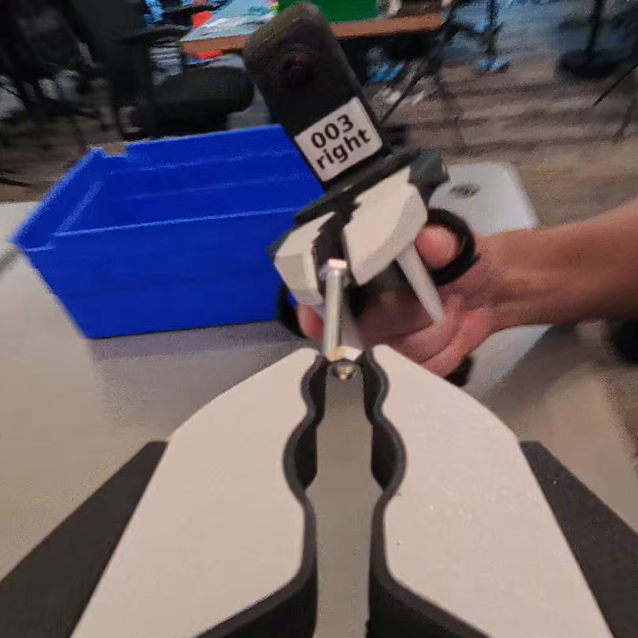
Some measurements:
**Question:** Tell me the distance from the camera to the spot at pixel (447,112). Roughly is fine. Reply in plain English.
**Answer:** 3166mm or so.

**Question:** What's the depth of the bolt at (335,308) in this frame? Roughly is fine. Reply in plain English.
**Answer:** Approximately 169mm.

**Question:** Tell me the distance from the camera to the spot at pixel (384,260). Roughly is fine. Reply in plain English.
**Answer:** The depth is 189mm.

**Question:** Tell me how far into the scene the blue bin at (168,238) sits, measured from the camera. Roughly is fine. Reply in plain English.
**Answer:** Estimated at 423mm.

